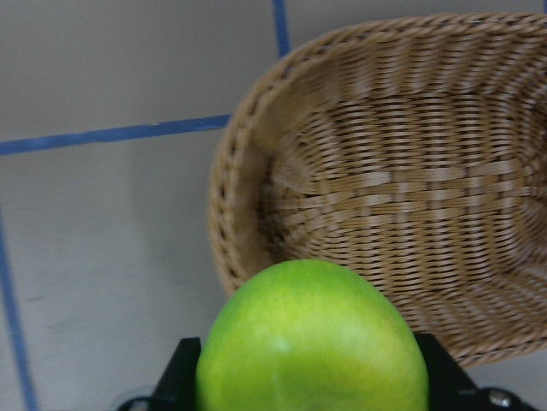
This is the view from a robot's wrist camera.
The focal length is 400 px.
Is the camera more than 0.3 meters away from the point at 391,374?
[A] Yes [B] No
B
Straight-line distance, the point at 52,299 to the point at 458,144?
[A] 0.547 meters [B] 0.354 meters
B
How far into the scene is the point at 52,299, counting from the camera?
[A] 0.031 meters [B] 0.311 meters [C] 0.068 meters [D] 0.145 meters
B
